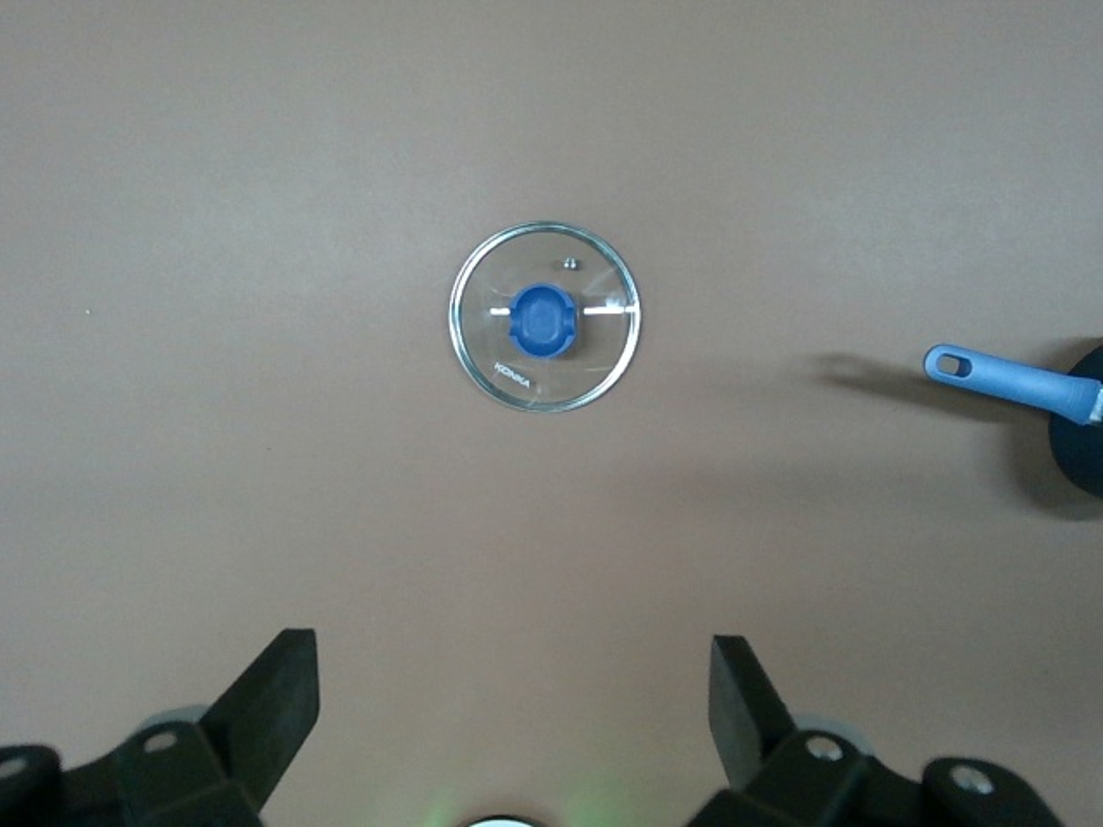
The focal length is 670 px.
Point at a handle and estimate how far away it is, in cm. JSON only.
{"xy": [1074, 397], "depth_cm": 53.3}
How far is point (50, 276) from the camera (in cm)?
61.2
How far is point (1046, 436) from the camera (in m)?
0.625
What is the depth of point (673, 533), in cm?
64.6
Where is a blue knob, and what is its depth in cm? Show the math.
Location: (542, 310)
Opposite edges: (543, 285), (543, 357)
Size in the image = 357 - 285 = 72 px
Real size ~ 6.0 cm
Depth = focal length * real size / size in the image = 670 * 6.0 / 72 = 55.8 cm
